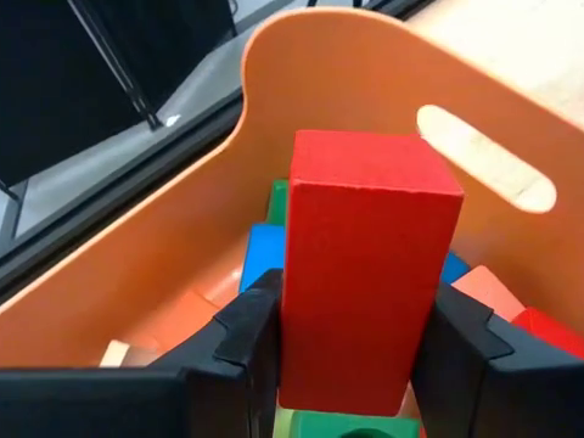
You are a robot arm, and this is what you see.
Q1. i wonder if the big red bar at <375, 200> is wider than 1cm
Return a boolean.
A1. True

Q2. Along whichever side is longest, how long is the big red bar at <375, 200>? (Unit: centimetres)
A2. 6.5

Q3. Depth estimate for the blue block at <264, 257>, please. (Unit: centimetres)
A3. 20.1

